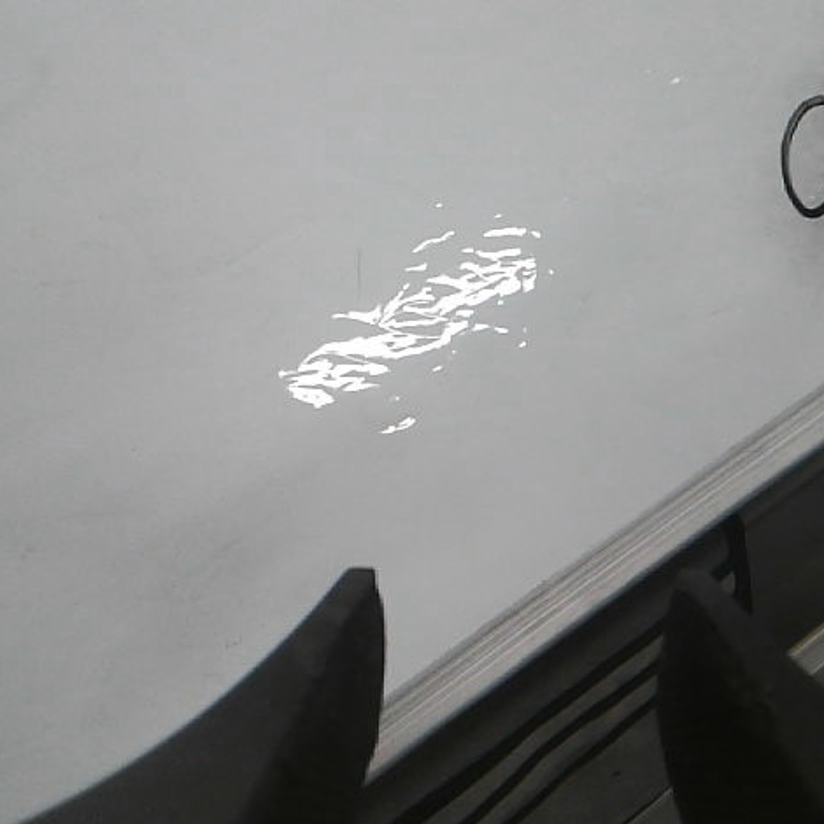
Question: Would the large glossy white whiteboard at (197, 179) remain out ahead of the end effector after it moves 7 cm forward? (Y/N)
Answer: Y

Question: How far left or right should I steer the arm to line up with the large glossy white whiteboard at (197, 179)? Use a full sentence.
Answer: The lateral move that lines the hand up with the large glossy white whiteboard at (197, 179) is 0.096 m left.

